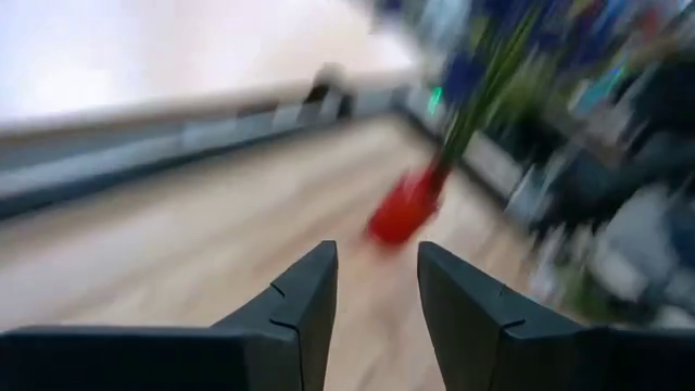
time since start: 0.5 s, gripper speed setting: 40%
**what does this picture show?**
it's a motion-blurred shot from a gripper, with its dark fingers in front of a pale wood-toned surface and a red container of blue-purple flowers.

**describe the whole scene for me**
a very blurry, tilted view shows a light wood-toned surface with a red vase-like object holding green stems and dark blue or purple flowers. a grey strip runs along the back on the left, with a pale area above it, and there's a dark, cluttered area on the right. two dark gripper fingers stick up from the bottom edge.

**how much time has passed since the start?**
0.5 s have passed since the start.

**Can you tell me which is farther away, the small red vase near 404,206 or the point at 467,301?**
The small red vase near 404,206.

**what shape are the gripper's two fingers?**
angular and wedge-like

